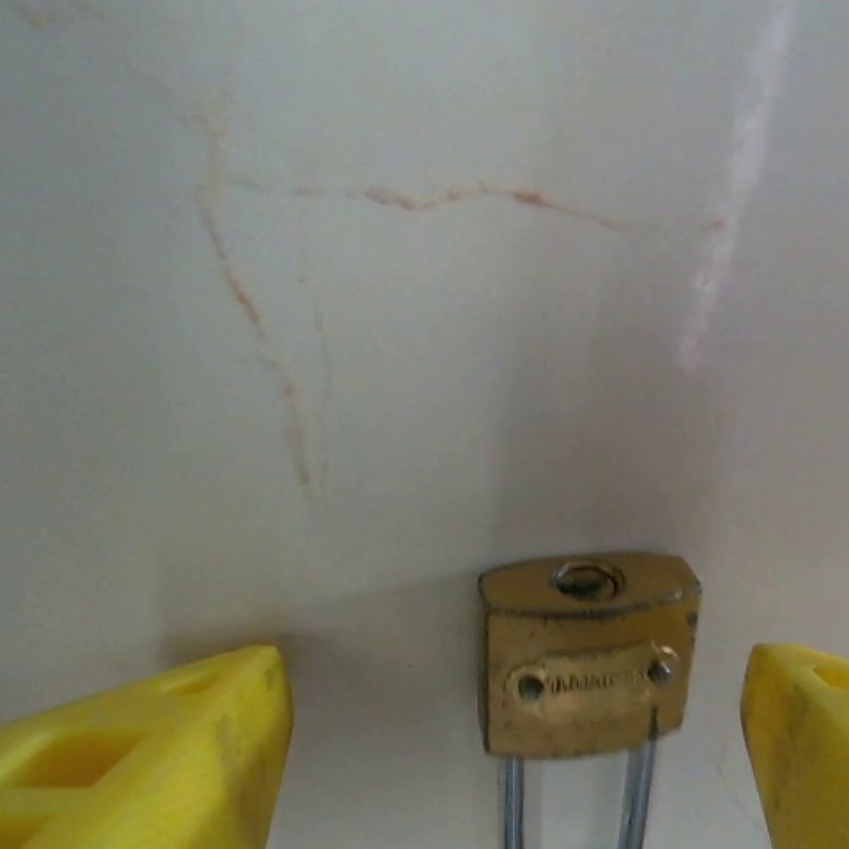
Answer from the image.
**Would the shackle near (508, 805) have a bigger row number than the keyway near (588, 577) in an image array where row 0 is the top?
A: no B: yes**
B: yes

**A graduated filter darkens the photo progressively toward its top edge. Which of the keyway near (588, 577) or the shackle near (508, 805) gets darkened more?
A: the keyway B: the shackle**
A: the keyway

